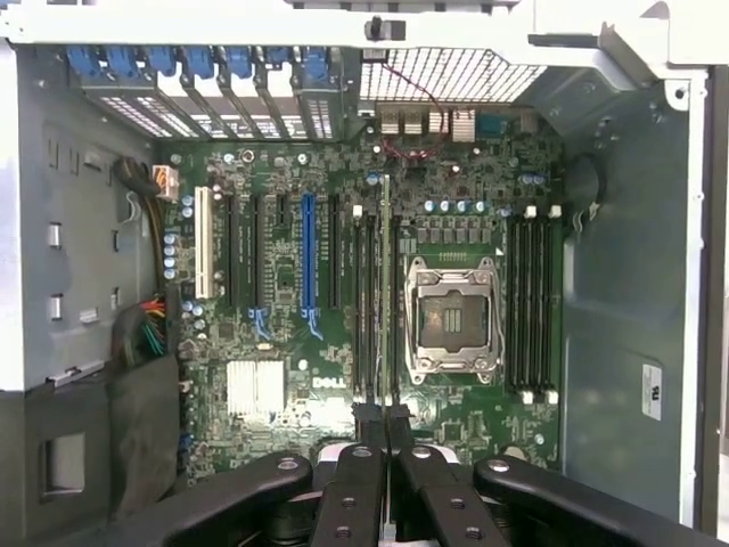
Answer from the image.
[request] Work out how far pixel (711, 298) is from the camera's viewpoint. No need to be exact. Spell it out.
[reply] Two hundred nineteen millimetres.
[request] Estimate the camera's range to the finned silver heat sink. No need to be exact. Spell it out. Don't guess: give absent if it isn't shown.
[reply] Three hundred fifty-six millimetres.
